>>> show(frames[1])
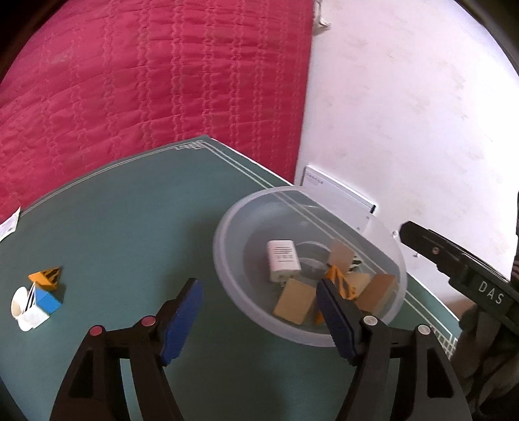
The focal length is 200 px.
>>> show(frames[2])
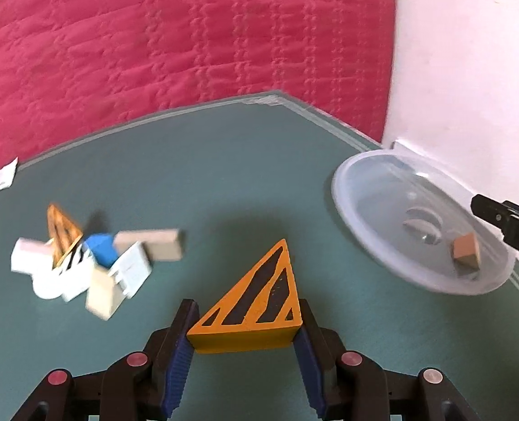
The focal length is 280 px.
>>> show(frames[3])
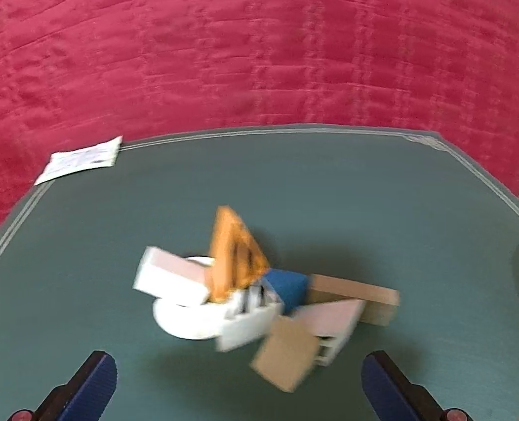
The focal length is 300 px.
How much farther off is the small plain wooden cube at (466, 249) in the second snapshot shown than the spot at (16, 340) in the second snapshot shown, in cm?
roughly 6.9 cm
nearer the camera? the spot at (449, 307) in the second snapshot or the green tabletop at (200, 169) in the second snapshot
the spot at (449, 307) in the second snapshot
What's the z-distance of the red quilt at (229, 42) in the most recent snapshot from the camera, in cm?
roughly 49.2 cm
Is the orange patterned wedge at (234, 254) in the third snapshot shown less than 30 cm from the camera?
yep
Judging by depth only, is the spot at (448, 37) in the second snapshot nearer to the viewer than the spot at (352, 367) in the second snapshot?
nope
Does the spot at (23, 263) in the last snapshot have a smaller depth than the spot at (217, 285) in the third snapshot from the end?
nope
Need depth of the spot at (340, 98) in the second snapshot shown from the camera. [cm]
roughly 80.0 cm
